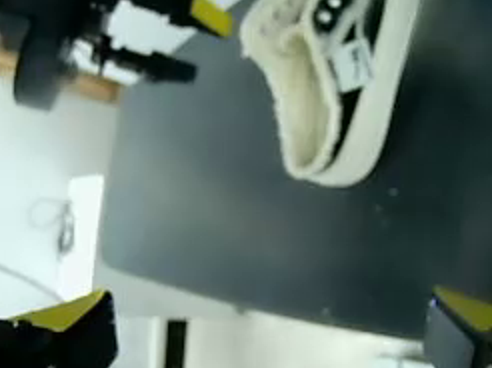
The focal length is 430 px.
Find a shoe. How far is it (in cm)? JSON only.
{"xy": [327, 35], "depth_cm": 30.0}
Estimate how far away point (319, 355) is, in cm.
123.9
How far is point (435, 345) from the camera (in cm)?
9.9
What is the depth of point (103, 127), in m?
1.608
